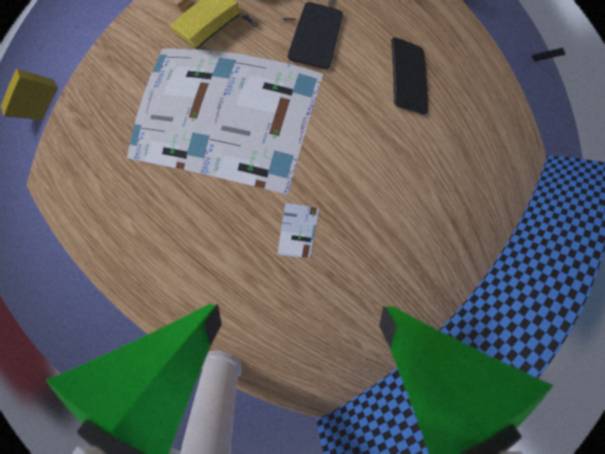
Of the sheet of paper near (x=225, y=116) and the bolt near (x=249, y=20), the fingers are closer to the sheet of paper.
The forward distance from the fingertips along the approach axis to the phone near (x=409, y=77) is 10.4in.
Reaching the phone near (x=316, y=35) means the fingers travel 0.9in right, 12.6in up and 9.5in forward.
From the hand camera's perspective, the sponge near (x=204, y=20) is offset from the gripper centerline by 13.4in up.
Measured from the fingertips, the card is 10.3in away.
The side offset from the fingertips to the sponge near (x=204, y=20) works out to 6.1in left.
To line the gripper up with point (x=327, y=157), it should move 1.6in right and 4.0in up.
